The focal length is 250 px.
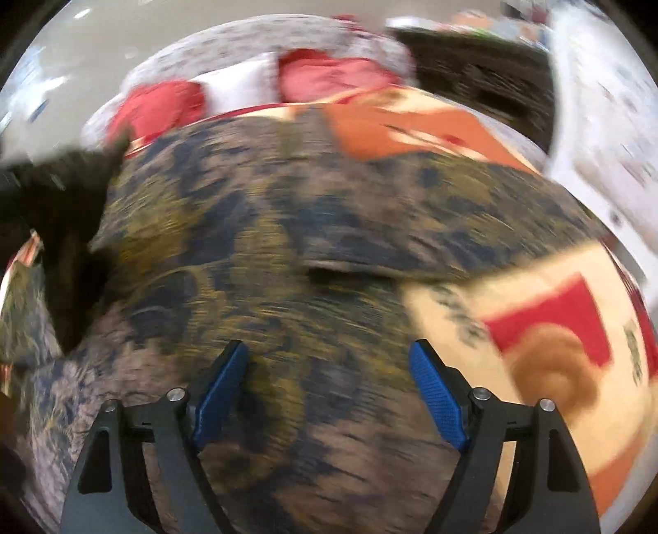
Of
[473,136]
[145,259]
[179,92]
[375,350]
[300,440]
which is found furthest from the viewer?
[179,92]

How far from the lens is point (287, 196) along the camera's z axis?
17.5 centimetres

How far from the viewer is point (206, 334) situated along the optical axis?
0.408 feet

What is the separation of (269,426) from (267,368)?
2.8cm

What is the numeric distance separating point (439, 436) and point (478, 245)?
0.503 ft

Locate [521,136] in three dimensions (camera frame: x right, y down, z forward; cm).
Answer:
(50.9, -37.0, 45.1)

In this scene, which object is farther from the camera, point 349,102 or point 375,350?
point 349,102

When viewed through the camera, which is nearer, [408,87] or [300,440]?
[300,440]

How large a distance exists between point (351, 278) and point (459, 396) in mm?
87

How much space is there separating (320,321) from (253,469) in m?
0.080

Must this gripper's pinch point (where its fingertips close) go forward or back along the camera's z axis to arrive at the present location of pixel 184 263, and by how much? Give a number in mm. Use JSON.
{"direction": "forward", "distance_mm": 24}

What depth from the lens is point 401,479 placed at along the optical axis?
0.075m

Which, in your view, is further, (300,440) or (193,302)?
(193,302)

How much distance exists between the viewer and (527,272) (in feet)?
0.548

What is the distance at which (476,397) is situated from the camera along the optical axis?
2.62 inches

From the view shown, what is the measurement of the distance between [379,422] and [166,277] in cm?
15.6

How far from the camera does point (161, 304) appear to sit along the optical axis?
0.136 metres

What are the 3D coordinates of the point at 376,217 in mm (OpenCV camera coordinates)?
(28, -35, 148)

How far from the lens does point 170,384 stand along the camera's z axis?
105 millimetres

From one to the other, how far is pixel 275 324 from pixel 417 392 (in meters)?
0.077

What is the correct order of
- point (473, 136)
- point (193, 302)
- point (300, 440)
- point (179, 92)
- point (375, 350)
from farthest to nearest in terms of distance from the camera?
point (179, 92) > point (473, 136) > point (193, 302) > point (375, 350) > point (300, 440)

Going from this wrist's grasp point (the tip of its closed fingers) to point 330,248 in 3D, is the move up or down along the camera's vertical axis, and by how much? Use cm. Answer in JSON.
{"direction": "up", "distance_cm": 5.1}

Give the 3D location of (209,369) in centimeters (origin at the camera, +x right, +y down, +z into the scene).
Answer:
(-4.5, 3.5, 8.3)

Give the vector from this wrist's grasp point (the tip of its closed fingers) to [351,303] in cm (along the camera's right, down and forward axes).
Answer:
(1.0, -2.2, 0.3)

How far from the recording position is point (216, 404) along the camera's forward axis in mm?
73

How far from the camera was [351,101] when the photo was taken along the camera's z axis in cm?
38.9

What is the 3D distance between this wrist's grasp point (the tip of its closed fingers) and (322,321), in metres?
0.015
